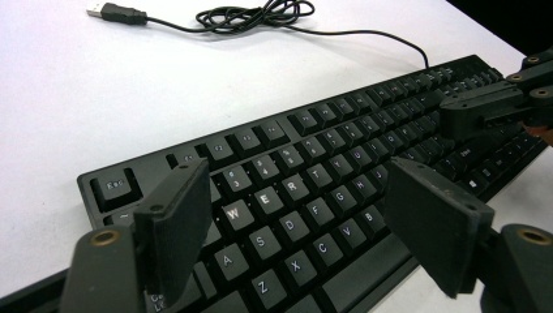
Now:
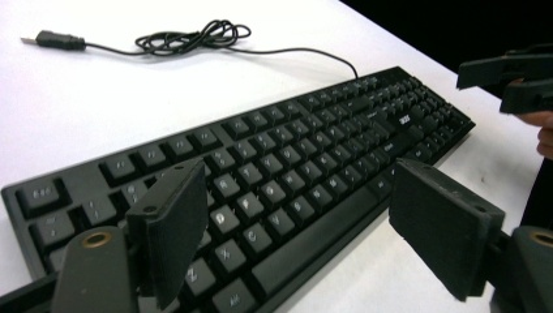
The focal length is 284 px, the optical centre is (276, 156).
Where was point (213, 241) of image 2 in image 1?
[281, 250]
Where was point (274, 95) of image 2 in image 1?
[340, 85]
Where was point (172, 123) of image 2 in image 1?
[234, 110]
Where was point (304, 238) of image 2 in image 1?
[375, 253]
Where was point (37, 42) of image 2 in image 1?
[101, 15]
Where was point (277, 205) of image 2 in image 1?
[346, 213]
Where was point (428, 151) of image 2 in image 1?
[509, 160]
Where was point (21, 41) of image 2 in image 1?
[87, 13]
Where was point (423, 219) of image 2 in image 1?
on the gripper
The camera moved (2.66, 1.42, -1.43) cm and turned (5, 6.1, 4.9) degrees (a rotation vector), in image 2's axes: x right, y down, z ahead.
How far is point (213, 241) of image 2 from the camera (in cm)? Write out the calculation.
In image 1: (281, 250)
Lens distortion: small
Corrected for the turn = (281, 250) rotated by (-5, -6.1, -4.9) degrees = (260, 279)
Parallax in x = 260 − 213 = 47 px
Pixels from centre = 260 − 276 = -16 px
Depth = (focal length × move right − pixels from centre × move ahead) ÷ parallax = (284 × 2.66 − (-16) × (-1.43)) ÷ 47 = (755.44 − 22.88) ÷ 47 = 732.56 ÷ 47 = 15.6 cm
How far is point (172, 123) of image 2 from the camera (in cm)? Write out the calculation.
In image 1: (234, 110)
Lens distortion: small
Corrected for the turn = (234, 110) rotated by (-5, -6.1, -4.9) degrees = (200, 139)
Parallax in x = 200 − 172 = 28 px
Pixels from centre = 200 − 276 = -76 px
Depth = (focal length × move right − pixels from centre × move ahead) ÷ parallax = (284 × 2.66 − (-76) × (-1.43)) ÷ 28 = (755.44 − 108.68) ÷ 28 = 646.76 ÷ 28 = 23.1 cm
